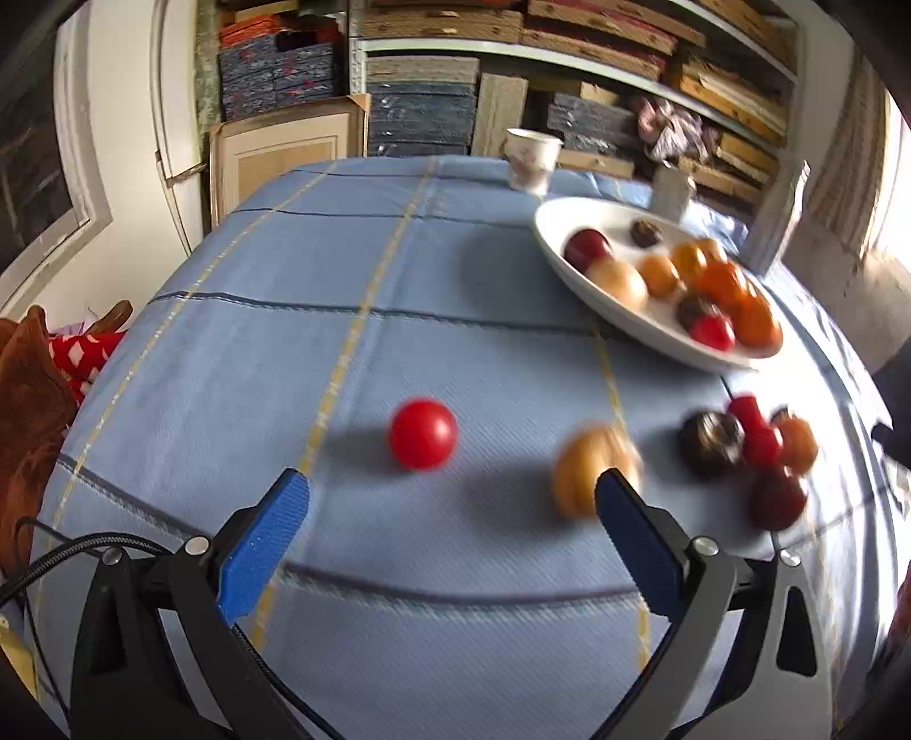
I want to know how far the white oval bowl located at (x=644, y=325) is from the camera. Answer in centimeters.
18.2 cm
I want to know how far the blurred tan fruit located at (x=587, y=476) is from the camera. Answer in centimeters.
12.6 cm
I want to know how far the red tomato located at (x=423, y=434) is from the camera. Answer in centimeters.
14.0 cm
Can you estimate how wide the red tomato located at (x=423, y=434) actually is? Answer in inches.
1.2 in
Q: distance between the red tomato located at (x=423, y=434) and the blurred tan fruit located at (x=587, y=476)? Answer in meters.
0.068 m
